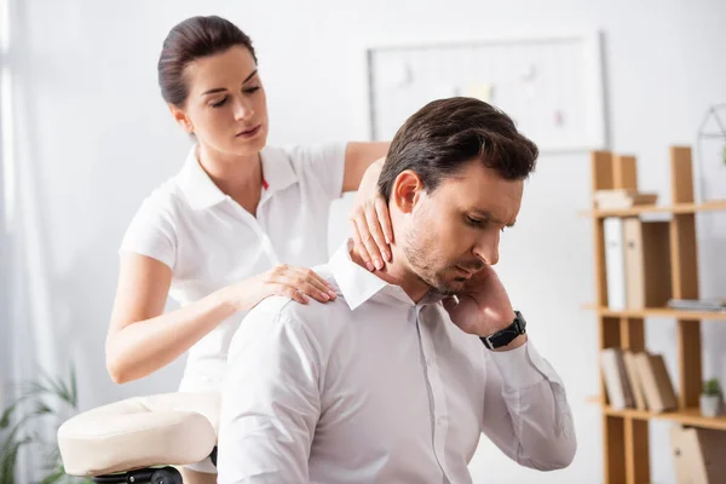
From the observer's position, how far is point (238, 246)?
2020mm

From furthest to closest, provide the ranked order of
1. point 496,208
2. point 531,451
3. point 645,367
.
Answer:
point 645,367
point 531,451
point 496,208

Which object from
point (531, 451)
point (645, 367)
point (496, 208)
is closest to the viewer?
point (496, 208)

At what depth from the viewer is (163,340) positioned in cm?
175

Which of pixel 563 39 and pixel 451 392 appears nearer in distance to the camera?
pixel 451 392

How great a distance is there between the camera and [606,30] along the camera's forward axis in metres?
3.70

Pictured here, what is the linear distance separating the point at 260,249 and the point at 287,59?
1.97 metres

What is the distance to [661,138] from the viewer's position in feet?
12.1

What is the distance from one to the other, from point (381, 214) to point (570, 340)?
247cm

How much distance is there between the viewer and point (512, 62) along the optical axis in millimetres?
3719

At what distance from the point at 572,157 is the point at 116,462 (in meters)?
2.53

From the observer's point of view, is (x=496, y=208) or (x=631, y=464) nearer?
(x=496, y=208)

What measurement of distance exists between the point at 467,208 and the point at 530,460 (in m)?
0.54

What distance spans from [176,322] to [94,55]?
2.49 meters

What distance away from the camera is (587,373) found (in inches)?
147

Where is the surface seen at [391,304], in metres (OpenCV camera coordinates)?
(0.05, 0.10, 1.49)

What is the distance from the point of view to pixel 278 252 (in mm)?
2029

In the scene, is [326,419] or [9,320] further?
[9,320]

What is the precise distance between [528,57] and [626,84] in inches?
15.9

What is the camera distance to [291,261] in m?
2.04

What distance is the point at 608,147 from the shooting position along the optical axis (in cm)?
371

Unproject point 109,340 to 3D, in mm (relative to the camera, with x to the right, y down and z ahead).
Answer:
(-518, 202, 1887)

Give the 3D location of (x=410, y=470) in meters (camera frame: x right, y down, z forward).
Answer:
(0.07, 0.35, 1.42)
